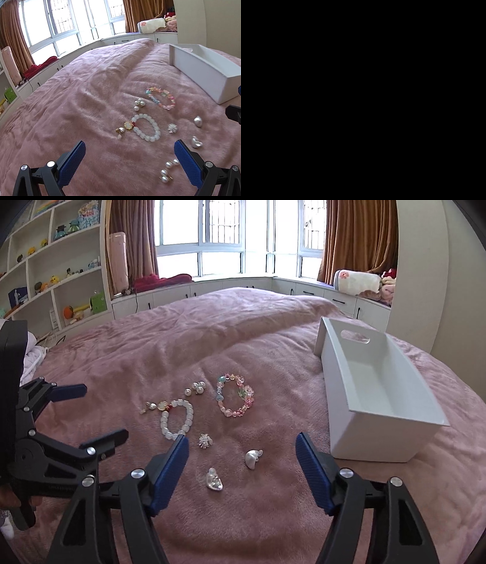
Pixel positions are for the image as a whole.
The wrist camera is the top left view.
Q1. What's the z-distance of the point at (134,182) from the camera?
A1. Around 13.4 centimeters.

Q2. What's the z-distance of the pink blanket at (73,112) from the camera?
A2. Around 26.9 centimeters.

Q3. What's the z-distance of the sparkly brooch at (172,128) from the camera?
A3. Around 20.4 centimeters.

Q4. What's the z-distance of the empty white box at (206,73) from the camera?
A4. Around 23.9 centimeters.

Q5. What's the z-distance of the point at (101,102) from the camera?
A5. Around 29.6 centimeters.

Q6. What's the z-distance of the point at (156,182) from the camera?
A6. Around 12.9 centimeters.

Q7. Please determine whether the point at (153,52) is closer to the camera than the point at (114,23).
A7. Yes.

